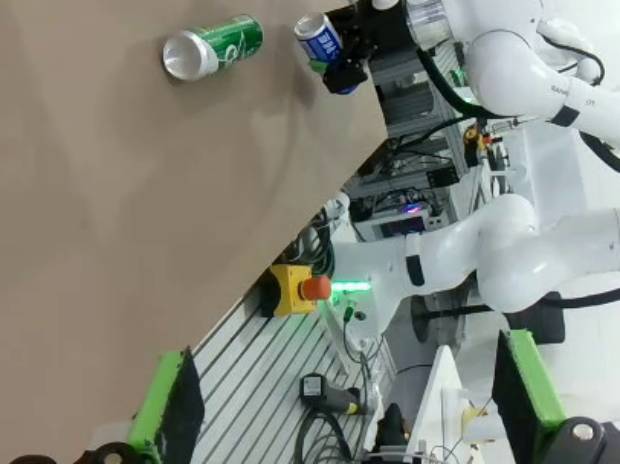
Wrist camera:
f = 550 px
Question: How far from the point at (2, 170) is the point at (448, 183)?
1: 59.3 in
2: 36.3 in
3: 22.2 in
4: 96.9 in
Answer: 4

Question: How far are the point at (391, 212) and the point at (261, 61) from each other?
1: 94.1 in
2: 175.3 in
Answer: 1

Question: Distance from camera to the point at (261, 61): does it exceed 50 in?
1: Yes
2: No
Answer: 2

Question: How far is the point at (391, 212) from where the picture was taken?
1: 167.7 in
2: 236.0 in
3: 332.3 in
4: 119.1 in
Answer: 4

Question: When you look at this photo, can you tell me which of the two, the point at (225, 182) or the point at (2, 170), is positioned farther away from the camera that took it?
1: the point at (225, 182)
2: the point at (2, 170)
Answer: 1

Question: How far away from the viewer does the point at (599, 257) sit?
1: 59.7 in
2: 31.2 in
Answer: 2

